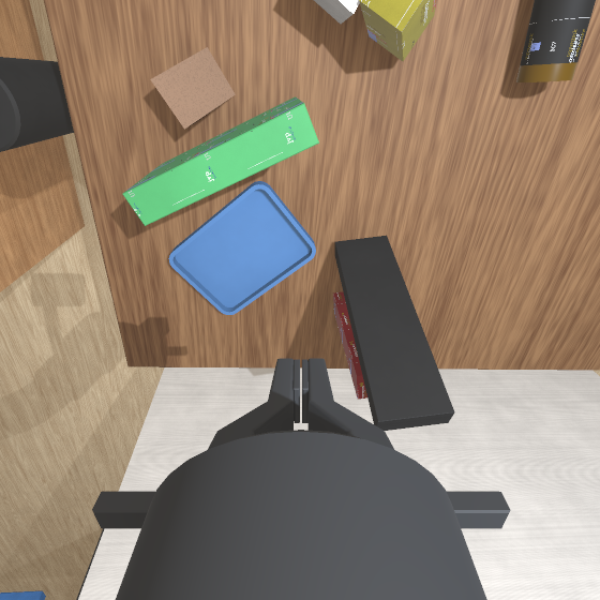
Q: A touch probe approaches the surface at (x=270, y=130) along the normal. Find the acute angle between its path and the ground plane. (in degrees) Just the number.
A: 90
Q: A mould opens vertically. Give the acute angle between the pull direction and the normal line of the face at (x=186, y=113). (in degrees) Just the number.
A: 42
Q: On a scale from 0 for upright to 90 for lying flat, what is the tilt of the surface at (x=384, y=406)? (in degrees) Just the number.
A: 19
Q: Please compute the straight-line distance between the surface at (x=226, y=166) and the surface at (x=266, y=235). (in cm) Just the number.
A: 17.1
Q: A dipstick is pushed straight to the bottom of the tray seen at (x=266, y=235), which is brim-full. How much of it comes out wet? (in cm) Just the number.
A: 1.2
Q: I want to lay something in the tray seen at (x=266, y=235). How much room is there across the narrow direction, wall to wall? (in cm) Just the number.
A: 11.0
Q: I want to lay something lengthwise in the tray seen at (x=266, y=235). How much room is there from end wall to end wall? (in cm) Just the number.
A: 15.4
